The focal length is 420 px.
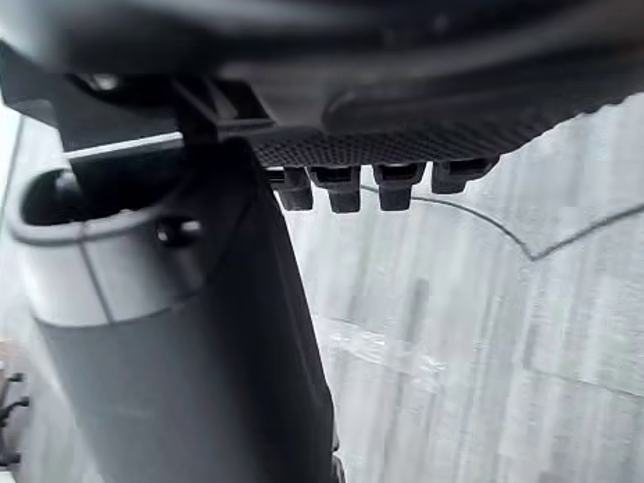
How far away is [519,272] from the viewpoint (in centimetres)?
68.7

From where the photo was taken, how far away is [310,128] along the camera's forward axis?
60mm

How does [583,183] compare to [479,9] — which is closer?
[479,9]

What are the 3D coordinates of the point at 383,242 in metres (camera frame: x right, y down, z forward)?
(0.139, 0.002, 0.931)

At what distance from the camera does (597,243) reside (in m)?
0.61

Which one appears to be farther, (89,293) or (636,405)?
(636,405)

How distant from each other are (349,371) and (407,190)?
2.775 feet

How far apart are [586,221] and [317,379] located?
27.18 inches

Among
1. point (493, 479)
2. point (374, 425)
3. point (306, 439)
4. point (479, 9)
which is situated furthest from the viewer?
point (374, 425)

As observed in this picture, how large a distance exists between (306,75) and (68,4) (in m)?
0.02

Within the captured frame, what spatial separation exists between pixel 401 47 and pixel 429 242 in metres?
0.82

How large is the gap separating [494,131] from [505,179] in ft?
2.50

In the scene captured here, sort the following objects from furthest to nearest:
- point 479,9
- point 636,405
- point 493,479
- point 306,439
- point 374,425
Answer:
1. point 374,425
2. point 493,479
3. point 636,405
4. point 306,439
5. point 479,9

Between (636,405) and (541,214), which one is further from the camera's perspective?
(541,214)

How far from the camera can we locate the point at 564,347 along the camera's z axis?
0.60 metres

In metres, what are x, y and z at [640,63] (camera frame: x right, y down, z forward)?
(0.037, -0.021, 0.049)

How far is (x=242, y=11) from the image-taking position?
4.5 cm

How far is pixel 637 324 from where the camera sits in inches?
21.26

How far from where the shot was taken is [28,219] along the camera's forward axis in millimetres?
53

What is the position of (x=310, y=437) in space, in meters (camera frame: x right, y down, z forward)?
(-0.002, 0.033, 0.068)

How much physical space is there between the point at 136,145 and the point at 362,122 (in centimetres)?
2.8

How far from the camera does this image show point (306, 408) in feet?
0.22

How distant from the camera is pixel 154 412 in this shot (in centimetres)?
5.5
